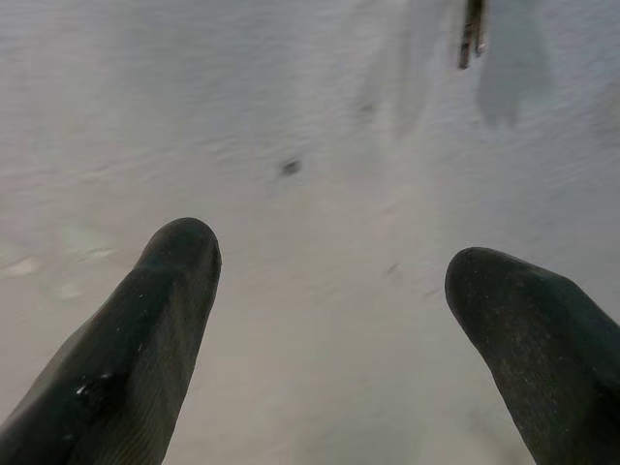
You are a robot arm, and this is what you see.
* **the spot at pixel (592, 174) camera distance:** 185 mm
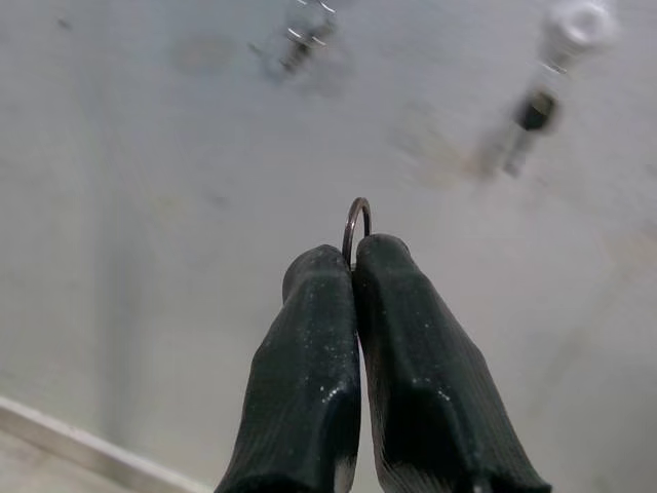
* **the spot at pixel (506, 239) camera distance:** 425 mm
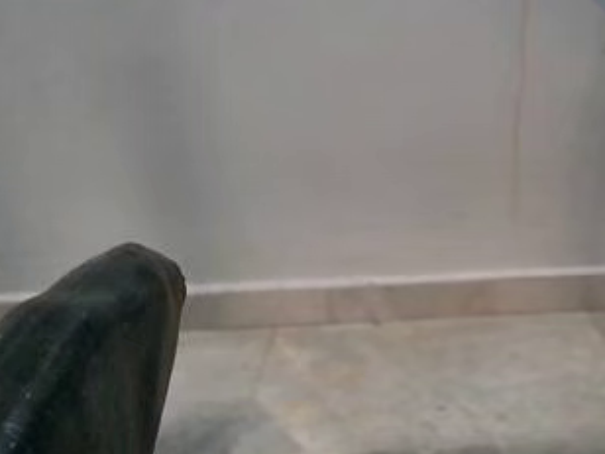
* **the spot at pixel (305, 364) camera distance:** 1298 mm
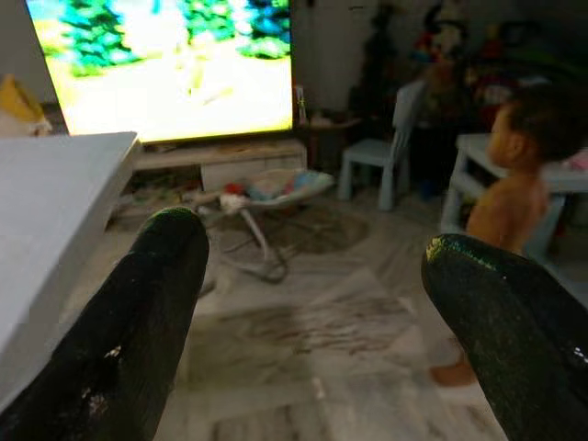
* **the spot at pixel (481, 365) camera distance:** 80 mm
